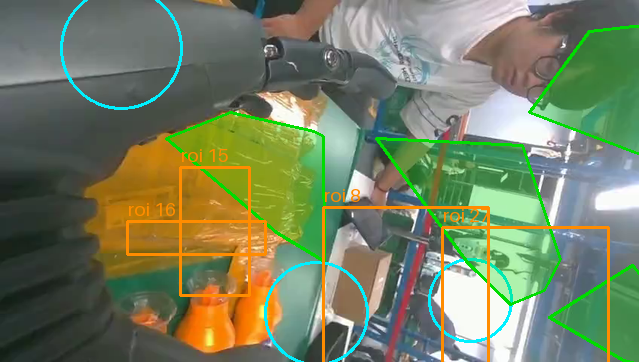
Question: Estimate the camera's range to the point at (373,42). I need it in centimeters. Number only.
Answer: 84.4

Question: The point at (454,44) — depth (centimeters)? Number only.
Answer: 75.6

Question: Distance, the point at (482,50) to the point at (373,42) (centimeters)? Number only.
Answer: 26.7

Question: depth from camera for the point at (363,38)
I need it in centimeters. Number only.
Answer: 84.4

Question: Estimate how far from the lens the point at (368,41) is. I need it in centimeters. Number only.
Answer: 84.6

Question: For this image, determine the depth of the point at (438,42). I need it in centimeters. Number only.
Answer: 76.9

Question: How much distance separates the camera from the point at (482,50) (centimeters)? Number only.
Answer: 75.9

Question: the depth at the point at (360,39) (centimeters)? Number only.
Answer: 84.9

